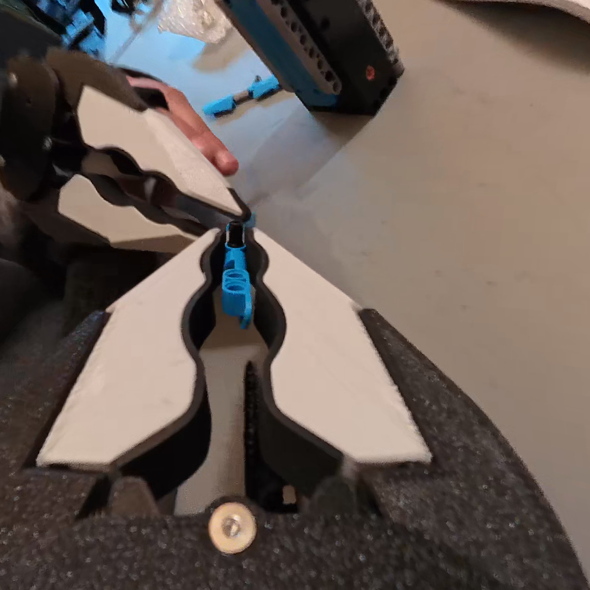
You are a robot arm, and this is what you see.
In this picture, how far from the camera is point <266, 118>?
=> That's 0.290 metres.
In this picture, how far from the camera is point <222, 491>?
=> That's 0.188 metres.
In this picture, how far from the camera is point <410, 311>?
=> That's 0.175 metres.
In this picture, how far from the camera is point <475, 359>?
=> That's 0.156 metres.
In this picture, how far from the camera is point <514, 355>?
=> That's 0.150 metres.
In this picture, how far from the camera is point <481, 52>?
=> That's 0.207 metres.
